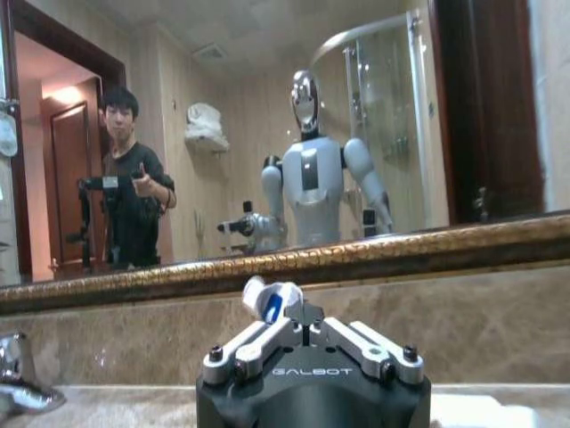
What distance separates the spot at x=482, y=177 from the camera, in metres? 1.229 m
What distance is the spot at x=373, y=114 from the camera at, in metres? 2.490 m
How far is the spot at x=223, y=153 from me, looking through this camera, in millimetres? 2783 mm
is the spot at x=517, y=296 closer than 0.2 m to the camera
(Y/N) N
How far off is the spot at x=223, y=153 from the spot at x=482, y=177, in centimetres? 214.6 cm
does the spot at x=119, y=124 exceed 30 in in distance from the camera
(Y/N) Y
